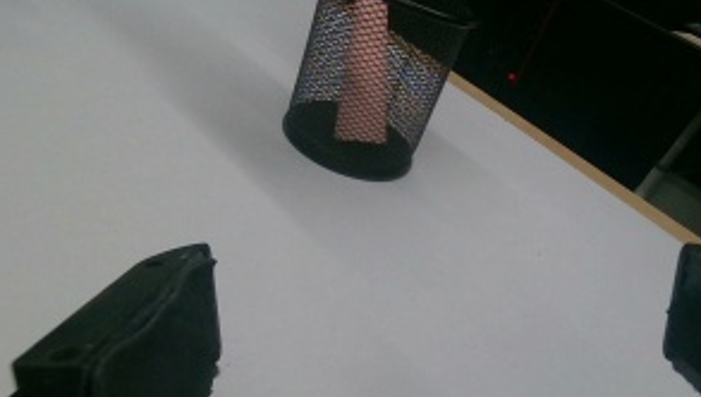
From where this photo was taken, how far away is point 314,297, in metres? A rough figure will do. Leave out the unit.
0.21
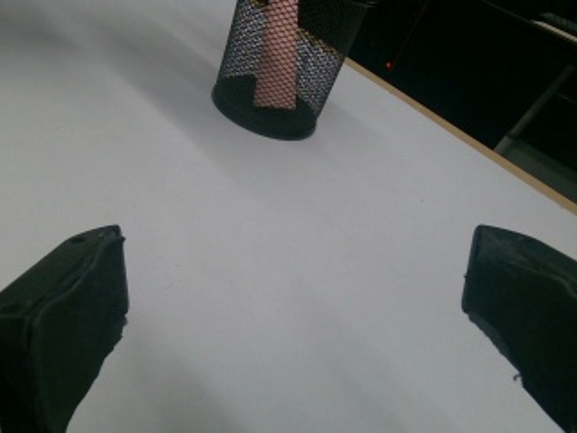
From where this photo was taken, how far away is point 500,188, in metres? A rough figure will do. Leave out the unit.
0.35
